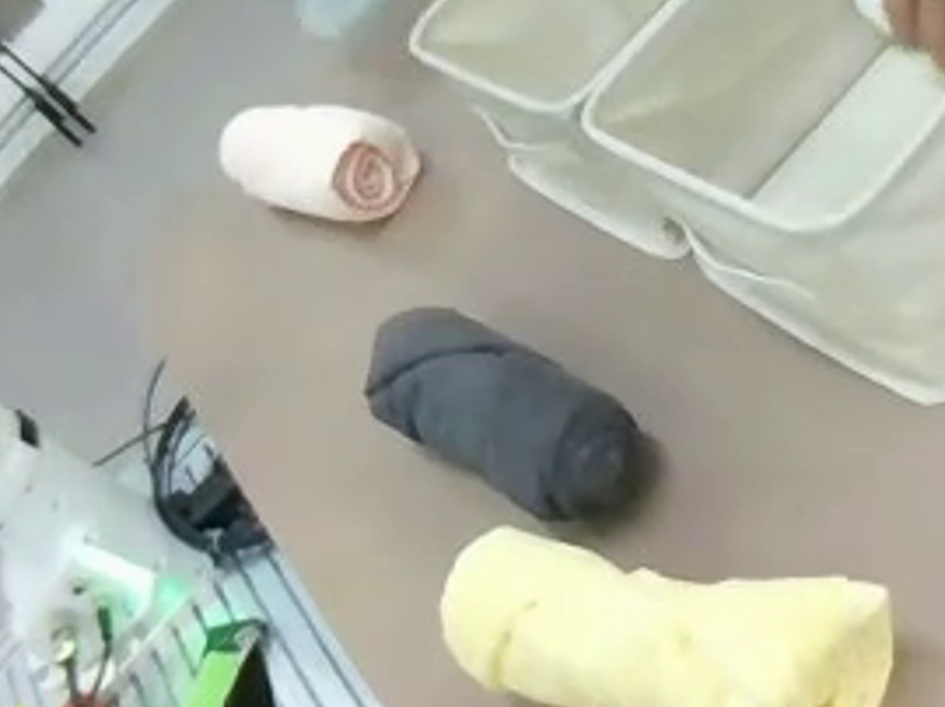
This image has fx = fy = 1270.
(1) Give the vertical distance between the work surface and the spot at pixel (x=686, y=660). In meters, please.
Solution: 0.080m
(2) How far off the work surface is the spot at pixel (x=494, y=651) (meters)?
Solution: 0.069m
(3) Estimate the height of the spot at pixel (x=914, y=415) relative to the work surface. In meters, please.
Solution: 0.000m
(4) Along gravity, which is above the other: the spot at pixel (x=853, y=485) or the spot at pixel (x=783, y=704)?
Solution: the spot at pixel (x=783, y=704)
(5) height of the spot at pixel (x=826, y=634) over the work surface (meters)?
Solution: 0.076m
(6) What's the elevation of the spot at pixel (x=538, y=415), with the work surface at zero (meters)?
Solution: 0.071m
